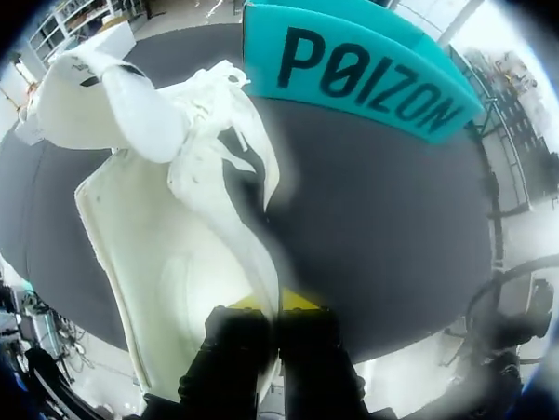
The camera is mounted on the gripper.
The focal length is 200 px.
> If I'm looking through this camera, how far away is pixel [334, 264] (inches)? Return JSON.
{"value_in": 9.1}
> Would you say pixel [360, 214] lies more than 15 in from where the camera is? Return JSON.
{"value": false}
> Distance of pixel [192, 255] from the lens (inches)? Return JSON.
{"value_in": 5.7}
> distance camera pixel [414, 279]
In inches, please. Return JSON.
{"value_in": 9.4}
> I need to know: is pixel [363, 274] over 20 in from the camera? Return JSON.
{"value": false}
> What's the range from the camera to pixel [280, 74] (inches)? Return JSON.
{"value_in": 8.7}
